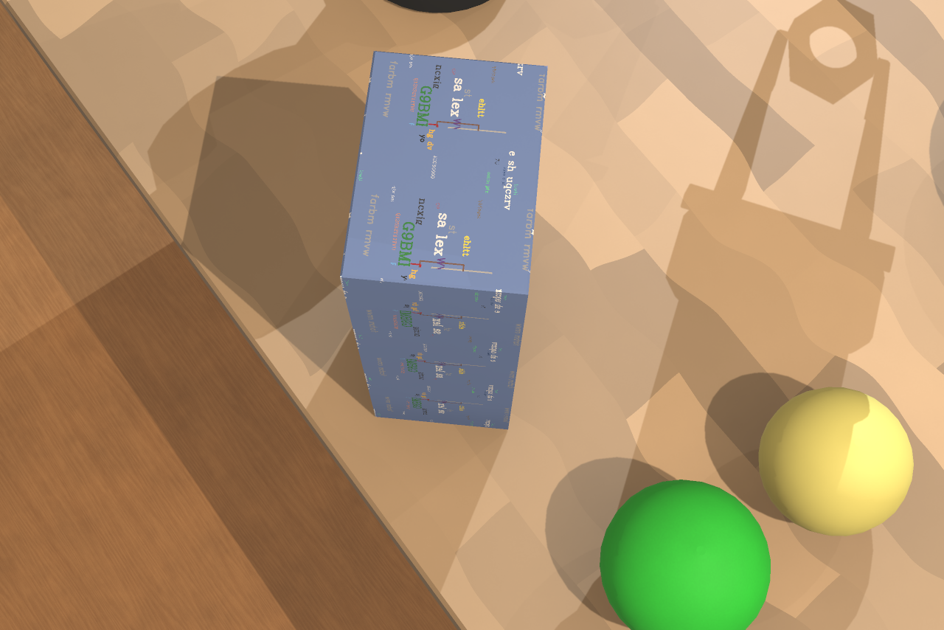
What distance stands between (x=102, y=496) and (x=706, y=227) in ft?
2.60

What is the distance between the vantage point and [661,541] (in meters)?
0.47

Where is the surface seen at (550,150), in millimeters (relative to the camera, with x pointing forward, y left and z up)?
(609, -42, 87)

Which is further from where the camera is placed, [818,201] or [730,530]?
[818,201]

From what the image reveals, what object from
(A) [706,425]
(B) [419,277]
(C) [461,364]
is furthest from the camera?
(A) [706,425]

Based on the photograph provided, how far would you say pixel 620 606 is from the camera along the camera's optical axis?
0.48 meters

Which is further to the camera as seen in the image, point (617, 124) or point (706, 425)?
point (617, 124)

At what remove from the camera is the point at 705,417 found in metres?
0.56

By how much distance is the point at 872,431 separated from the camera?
48.8 centimetres

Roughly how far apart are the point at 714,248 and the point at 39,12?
39.3cm

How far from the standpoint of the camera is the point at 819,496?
489 mm

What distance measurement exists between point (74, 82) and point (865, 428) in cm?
44.2

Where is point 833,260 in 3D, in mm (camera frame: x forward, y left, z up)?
(588, -186, 28)

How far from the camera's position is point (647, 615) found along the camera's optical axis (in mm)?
470

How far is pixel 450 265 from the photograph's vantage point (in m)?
0.39

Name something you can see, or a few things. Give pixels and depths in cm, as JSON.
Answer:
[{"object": "ball", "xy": [685, 560], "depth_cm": 46.1}]

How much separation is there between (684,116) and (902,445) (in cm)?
21.8

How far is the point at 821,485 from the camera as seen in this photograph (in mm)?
487
